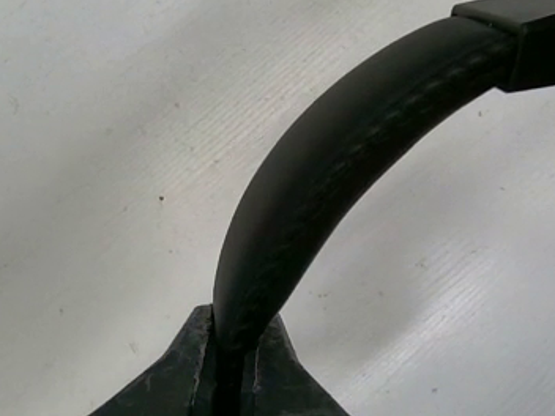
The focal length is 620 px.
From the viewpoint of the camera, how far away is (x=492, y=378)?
36.2cm

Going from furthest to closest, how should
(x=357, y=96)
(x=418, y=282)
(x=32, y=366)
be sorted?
1. (x=418, y=282)
2. (x=32, y=366)
3. (x=357, y=96)

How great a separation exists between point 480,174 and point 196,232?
16.9 cm

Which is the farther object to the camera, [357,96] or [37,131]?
[37,131]

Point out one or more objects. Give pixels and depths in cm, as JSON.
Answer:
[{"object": "headband", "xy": [308, 155], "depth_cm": 10.7}]

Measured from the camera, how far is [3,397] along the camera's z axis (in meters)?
0.33

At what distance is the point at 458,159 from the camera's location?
14.46 inches

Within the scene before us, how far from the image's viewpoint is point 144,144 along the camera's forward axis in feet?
1.14

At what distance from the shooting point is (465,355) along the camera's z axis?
361 mm

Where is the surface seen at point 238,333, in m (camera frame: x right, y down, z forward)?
(-0.007, 0.023, 0.110)

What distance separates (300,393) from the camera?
0.09 m

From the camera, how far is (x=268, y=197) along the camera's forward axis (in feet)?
0.36

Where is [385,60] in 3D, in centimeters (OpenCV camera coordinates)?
(1.9, -2.6, 11.0)

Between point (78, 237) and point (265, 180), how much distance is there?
25.3cm

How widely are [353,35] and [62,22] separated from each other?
164 millimetres

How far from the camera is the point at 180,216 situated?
1.143 ft

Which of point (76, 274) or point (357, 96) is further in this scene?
point (76, 274)

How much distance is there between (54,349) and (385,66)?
11.33 inches
